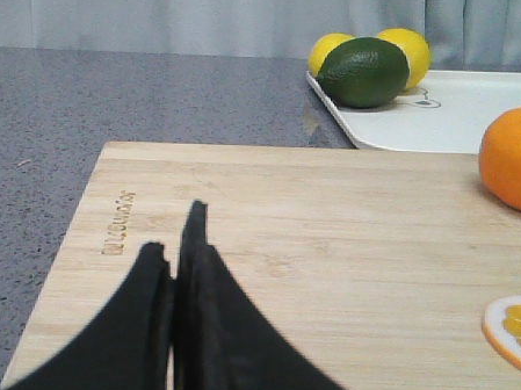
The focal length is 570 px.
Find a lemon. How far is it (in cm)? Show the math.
Position in the image: (409, 41)
Edges: (396, 28), (423, 77)
Apparent span = sqrt((423 - 396)^2 + (77 - 28)^2) = 56 px
Real span ≈ 6.0 cm
Depth = focal length * real span / apparent span = 570 * 6.0 / 56 = 61.1 cm
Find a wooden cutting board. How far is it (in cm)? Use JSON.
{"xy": [373, 255], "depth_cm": 27.5}
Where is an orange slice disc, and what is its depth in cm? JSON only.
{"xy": [516, 320], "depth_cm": 22.7}
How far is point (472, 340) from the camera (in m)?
0.221
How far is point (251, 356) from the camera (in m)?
0.076
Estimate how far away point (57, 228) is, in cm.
32.3
